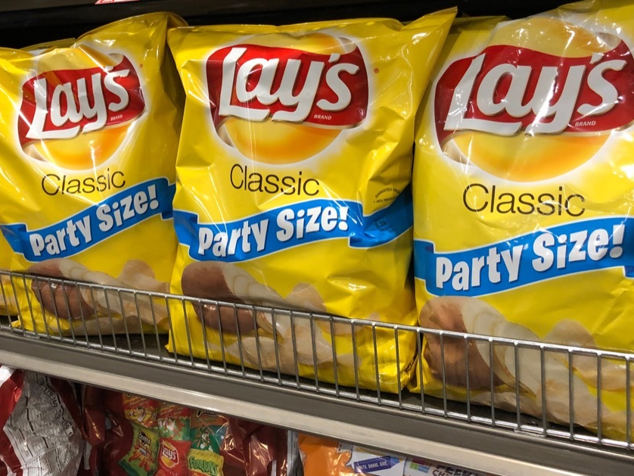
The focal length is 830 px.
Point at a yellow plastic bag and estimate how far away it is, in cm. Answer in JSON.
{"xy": [300, 192], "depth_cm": 91.5}
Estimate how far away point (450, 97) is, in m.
0.884
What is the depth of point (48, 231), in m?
1.046
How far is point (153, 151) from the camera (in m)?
1.026
